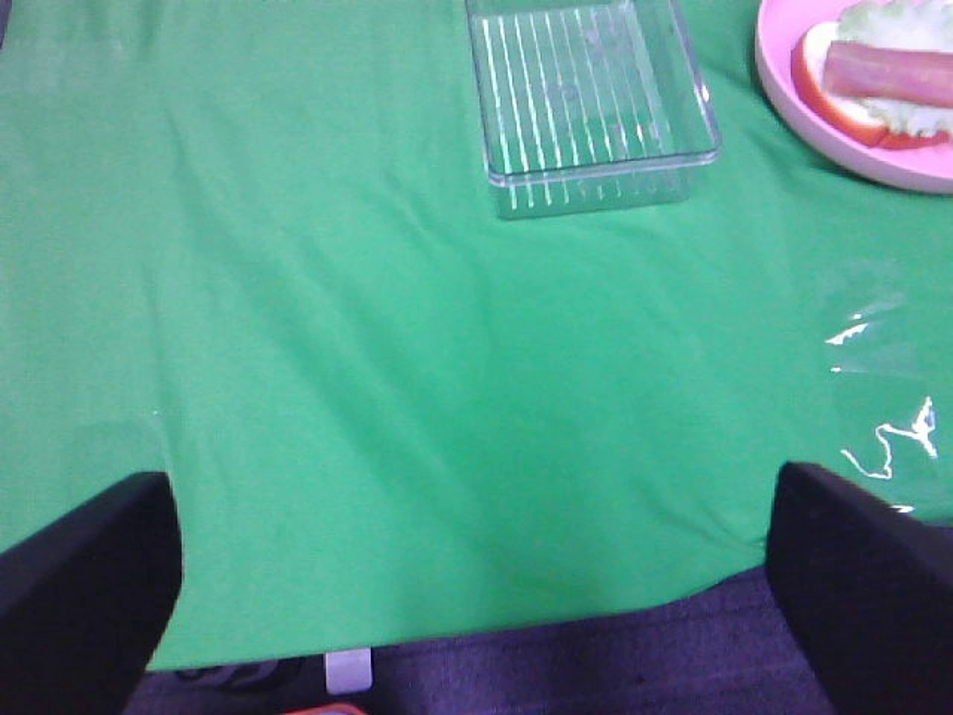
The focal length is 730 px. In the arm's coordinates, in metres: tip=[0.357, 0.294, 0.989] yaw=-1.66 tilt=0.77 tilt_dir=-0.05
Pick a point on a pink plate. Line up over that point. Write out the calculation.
Pink plate: pixel (920, 170)
Where the gripper would land: (482, 600)
Offset right in the image ≈ 0.251 m
Offset up in the image ≈ 0.231 m
Image right, in the arm's axes = (cos(yaw), sin(yaw)) = (cos(-1.66), sin(-1.66)) = (-0.089, -0.996)
Image up, in the arm's axes = (-sin(yaw), cos(yaw)) = (0.996, -0.089)
Move = offset right * image right + offset up * image up = 0.251 * (-0.089, -0.996) + 0.231 * (0.996, -0.089) = (0.208, -0.271) m
Goal = tip + move = (0.357, 0.294) + (0.208, -0.271) = (0.565, 0.023) m
Distance to move = sqrt(0.208^2 + (-0.271)^2) = 0.342 m
Lined up already (within 0.02 m)? 0.342 >= 0.02, so no
